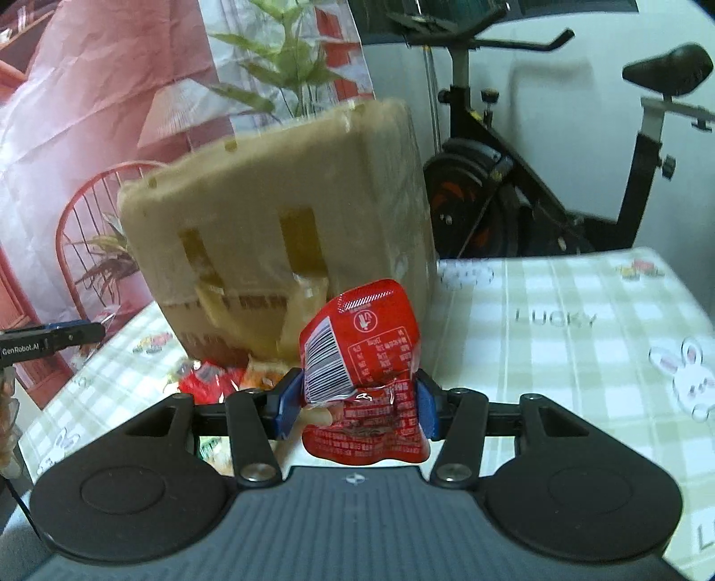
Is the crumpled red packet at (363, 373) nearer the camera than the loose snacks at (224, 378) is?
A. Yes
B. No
A.
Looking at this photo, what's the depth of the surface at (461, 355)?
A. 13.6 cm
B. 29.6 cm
B.
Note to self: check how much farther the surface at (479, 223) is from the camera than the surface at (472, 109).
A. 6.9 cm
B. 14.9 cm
B.
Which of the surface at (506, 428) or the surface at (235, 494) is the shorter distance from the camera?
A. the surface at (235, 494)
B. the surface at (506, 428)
A.
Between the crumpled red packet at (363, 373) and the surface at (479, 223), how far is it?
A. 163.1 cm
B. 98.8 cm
B.
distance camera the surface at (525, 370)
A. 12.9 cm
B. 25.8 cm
B.
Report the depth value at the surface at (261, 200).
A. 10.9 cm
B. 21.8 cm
B.
